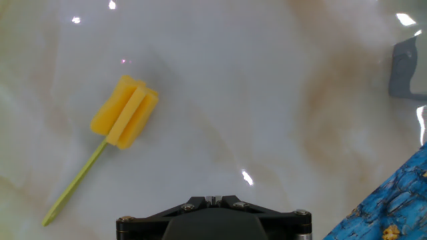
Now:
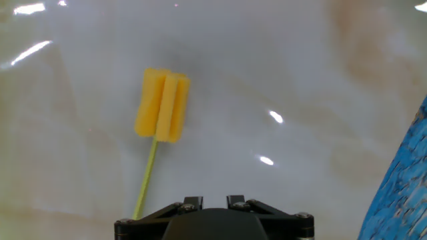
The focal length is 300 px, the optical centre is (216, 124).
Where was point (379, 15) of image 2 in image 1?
[347, 108]
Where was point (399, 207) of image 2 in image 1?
out of view
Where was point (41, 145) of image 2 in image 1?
[0, 104]
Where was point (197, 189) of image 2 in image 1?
[127, 201]
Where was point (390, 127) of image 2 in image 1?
[324, 212]
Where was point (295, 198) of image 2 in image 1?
out of view
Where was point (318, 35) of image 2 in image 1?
[288, 105]
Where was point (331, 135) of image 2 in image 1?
[268, 198]
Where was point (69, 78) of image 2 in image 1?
[52, 55]
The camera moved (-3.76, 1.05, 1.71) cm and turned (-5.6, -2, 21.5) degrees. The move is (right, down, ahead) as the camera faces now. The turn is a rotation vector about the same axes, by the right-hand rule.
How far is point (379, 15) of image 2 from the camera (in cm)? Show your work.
Match in image 1: (347, 108)
Lens distortion: small
Corrected for the turn = (347, 108) rotated by (5.6, 2, -21.5) degrees = (341, 28)
Parallax in x = 341 - 379 = -38 px
Pixels from centre = 341 - 216 = 125 px
Depth = (focal length * move right - pixels from centre * move ahead) / parallax = (300 * (-3.76) - 125 * 1.71) / (-38) = (-1128 - 213.75) / (-38) = -1341.75 / (-38) = 35.3 cm
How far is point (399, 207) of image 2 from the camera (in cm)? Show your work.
Match in image 1: out of view, so can't triangulate
Depth by eye ≈ 38.0 cm
